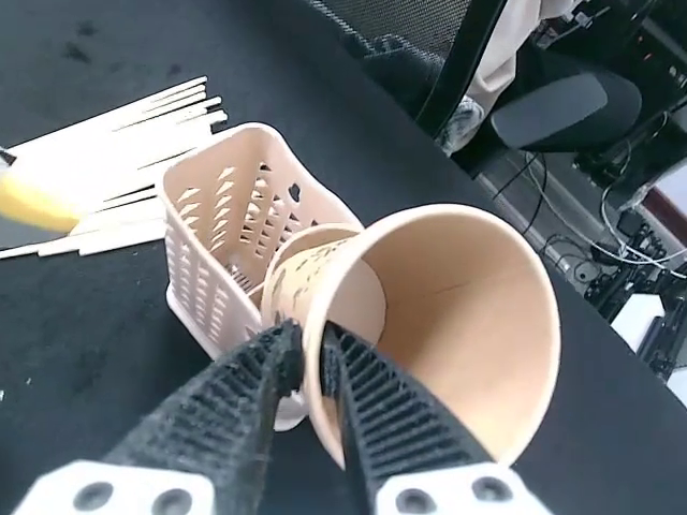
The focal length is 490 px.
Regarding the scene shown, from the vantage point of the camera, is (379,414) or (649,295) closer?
(379,414)

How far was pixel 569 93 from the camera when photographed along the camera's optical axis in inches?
28.02

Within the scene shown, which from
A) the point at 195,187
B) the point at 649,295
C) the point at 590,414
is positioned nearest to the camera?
the point at 195,187

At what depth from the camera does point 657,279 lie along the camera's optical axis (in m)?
1.15

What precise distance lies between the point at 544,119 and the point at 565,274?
624 mm

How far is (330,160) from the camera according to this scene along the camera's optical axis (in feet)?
1.50

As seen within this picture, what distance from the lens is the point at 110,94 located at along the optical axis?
0.42 metres

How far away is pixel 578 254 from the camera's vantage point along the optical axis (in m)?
1.23

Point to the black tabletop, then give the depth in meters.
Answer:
(86, 355), 0.337 meters

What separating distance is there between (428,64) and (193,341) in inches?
16.72

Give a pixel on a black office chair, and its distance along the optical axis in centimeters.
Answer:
(564, 106), 69.9 centimeters

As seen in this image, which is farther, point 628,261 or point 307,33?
point 628,261

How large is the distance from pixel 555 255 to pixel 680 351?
1.125 feet

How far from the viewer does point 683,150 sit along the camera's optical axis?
1271 millimetres

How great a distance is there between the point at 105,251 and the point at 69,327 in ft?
0.20

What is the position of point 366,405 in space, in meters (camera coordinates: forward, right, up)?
(0.100, 0.006, -0.032)

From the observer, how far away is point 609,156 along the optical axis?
4.397ft

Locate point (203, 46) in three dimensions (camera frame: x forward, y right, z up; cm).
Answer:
(46.8, -12.8, 19.5)

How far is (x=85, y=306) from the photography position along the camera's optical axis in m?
0.35
